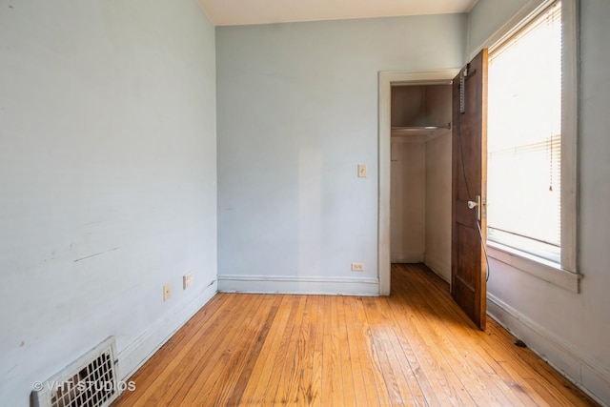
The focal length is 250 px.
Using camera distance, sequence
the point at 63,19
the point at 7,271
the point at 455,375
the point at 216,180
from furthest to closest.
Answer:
the point at 216,180 > the point at 455,375 > the point at 63,19 > the point at 7,271

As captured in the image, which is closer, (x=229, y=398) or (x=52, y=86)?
(x=52, y=86)

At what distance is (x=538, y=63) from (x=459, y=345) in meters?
1.98

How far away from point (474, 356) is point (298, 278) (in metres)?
1.51

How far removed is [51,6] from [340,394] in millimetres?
2209

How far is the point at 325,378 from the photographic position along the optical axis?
1406 millimetres

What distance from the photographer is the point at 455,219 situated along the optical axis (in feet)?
7.67

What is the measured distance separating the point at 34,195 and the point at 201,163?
4.47ft

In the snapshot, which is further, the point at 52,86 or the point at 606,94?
the point at 606,94

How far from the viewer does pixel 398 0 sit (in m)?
2.18

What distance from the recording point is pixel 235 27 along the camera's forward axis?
2.52 meters

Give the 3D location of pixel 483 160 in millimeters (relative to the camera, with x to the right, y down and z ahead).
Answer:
(1328, -319, 1855)

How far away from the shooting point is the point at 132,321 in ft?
4.89

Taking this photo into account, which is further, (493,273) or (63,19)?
(493,273)

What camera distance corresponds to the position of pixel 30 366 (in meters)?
0.97

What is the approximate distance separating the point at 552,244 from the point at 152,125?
270cm

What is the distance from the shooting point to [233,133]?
2553 millimetres

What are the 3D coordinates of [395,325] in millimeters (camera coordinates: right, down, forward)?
(709, 961, 1967)

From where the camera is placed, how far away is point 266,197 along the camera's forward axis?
2557mm

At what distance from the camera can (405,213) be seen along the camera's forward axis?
359 centimetres

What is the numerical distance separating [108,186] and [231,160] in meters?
1.33

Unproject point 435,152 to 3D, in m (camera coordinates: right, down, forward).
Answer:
(1.67, -0.66, 3.21)

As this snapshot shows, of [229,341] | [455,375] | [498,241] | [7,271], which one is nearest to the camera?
[7,271]
